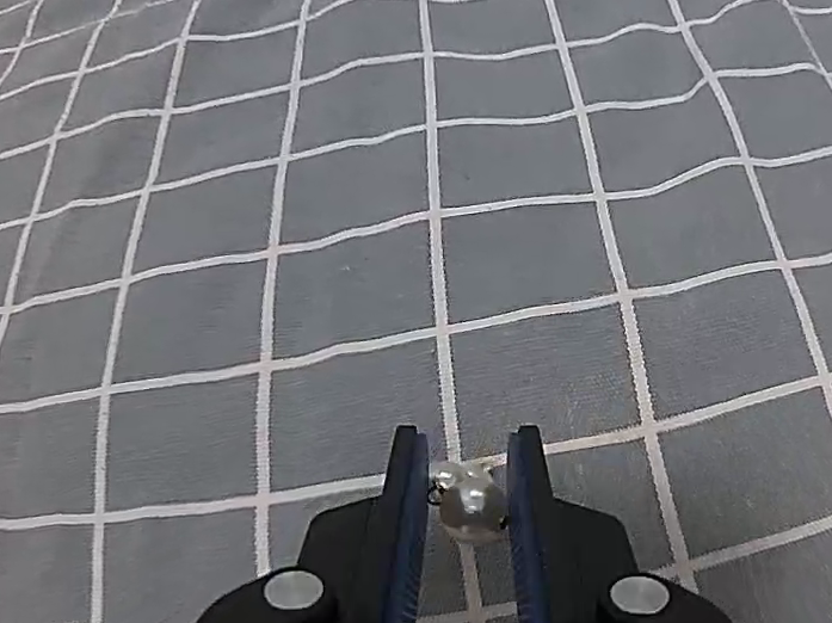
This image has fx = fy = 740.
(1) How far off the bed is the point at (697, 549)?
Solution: 0.000 m.
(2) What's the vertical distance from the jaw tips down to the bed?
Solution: 0.044 m.
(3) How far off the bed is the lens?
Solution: 0.173 m.
